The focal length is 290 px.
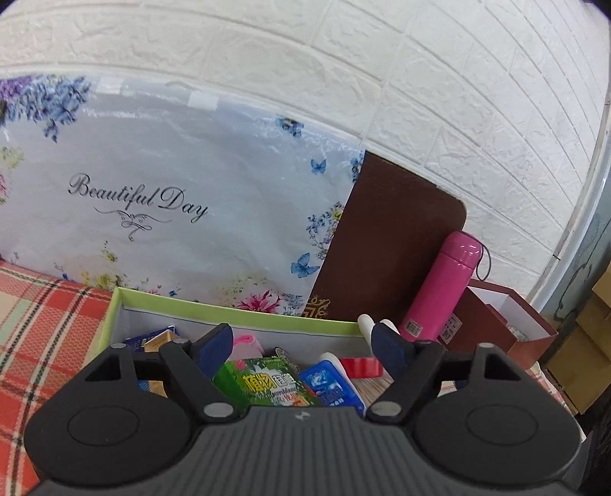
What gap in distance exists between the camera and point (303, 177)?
303mm

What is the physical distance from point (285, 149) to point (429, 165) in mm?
209

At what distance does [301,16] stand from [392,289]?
395 millimetres

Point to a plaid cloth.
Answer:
(46, 324)

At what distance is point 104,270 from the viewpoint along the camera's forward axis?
297 mm

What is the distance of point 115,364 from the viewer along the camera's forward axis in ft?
0.253

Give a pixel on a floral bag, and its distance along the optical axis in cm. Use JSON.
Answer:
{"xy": [172, 190], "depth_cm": 27.3}

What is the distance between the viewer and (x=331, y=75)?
0.269m

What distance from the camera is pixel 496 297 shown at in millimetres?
558

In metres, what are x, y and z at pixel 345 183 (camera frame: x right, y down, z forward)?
(0.051, -0.086, 0.318)

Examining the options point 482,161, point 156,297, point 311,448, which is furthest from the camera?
point 482,161

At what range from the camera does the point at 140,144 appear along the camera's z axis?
24.0cm

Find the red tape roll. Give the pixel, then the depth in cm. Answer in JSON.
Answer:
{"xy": [361, 366], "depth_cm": 24.0}

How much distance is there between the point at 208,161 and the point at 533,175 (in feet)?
1.909

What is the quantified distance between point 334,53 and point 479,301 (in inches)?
16.54

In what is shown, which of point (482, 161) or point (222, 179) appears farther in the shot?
point (482, 161)

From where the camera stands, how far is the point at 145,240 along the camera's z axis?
29.3 cm

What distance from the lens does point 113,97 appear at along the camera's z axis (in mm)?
206

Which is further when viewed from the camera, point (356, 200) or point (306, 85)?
point (356, 200)

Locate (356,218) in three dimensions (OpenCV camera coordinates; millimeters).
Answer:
(68, -50, 347)

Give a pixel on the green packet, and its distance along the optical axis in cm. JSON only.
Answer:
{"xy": [267, 385], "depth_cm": 17.3}
